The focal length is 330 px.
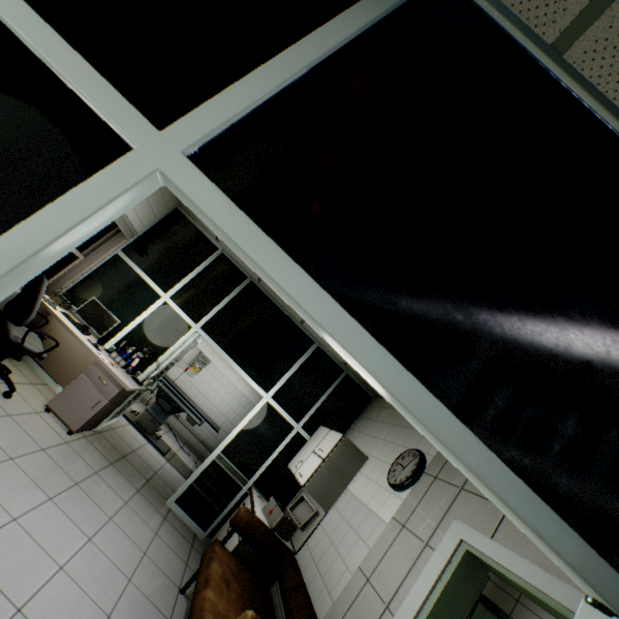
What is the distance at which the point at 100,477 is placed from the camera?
3.80 m

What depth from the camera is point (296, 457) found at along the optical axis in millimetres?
5022

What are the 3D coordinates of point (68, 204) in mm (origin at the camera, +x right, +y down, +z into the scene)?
(-521, -228, 700)

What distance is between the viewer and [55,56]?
0.77 meters

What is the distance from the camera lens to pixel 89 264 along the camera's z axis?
507 centimetres

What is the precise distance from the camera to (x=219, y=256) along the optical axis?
568 centimetres

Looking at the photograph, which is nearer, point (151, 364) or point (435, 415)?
point (435, 415)

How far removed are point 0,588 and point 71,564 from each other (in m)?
0.63

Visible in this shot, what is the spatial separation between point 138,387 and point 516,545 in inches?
177

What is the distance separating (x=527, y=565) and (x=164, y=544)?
371 centimetres

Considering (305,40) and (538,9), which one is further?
(538,9)

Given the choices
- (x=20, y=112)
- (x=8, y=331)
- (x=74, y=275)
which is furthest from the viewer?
(x=74, y=275)

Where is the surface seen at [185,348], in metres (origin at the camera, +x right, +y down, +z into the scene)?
(-1.99, 0.62, 5.22)

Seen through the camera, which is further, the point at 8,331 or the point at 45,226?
the point at 8,331

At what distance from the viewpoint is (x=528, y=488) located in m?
0.77

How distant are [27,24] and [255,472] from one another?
528 cm

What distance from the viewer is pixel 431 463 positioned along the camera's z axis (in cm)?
313

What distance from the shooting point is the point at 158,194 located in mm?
5129

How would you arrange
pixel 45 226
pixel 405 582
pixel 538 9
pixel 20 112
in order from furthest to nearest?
pixel 405 582 > pixel 538 9 > pixel 20 112 > pixel 45 226

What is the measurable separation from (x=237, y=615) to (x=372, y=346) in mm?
3056

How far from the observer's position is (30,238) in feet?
2.19

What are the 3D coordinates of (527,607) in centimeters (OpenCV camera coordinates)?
(302, 413, 466)

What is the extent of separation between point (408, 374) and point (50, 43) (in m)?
1.16
